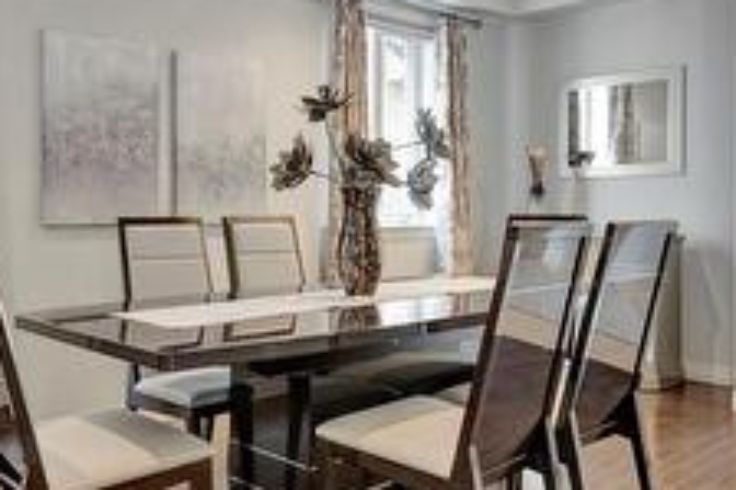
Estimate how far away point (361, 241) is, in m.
2.922
